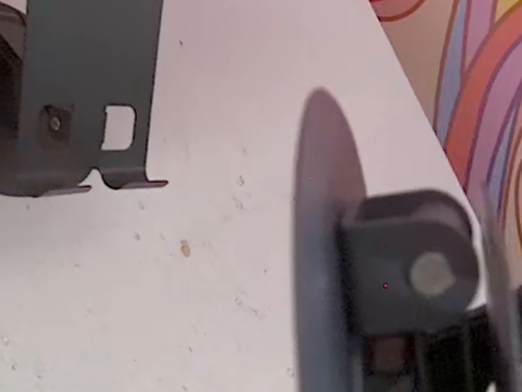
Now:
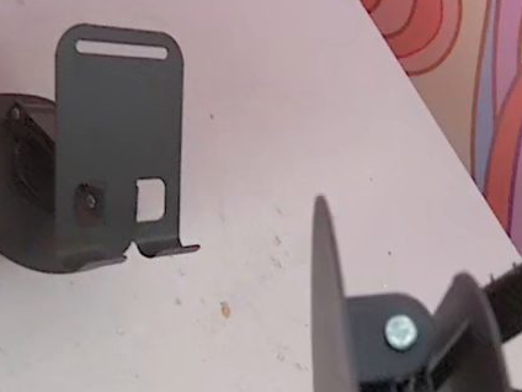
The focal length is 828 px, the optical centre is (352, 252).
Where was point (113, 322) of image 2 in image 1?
[69, 252]
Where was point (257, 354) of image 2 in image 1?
[215, 297]
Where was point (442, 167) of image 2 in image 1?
[408, 119]
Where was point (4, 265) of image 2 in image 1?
out of view
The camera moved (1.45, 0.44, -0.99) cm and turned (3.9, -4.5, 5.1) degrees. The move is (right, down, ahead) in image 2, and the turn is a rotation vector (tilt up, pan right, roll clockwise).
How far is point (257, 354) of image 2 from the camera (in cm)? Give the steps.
Same point in image 1: (215, 297)
Lens distortion: small, but non-square pixels can throw off triangulation
Depth ≈ 39.1 cm
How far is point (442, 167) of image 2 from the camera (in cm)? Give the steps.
Same point in image 1: (408, 119)
Lens distortion: small, but non-square pixels can throw off triangulation
Depth ≈ 62.5 cm
